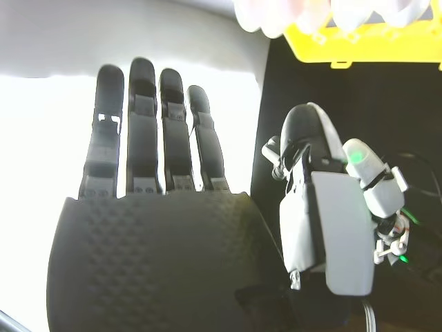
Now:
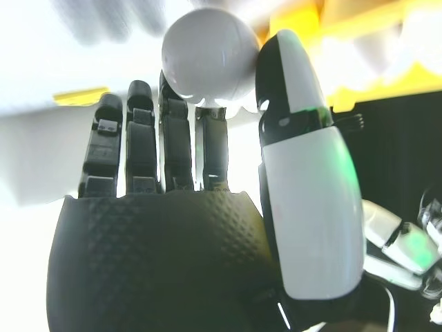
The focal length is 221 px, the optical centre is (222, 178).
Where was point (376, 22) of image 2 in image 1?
out of view
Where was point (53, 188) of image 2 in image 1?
[35, 64]
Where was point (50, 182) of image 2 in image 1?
[32, 57]
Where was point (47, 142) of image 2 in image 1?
[39, 10]
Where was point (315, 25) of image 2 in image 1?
out of view
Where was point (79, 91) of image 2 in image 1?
out of view
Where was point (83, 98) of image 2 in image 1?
out of view
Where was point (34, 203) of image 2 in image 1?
[8, 73]
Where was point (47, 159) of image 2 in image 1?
[34, 29]
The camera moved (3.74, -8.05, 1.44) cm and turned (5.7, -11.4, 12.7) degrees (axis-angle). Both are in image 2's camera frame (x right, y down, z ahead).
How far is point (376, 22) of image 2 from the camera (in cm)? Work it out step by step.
Same point in image 1: out of view, so can't triangulate
Estimated depth ≈ 9.8 cm
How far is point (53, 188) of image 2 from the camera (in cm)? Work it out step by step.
Same point in image 1: (35, 64)
Lens distortion: too large to triangulate
Estimated depth ≈ 30.4 cm
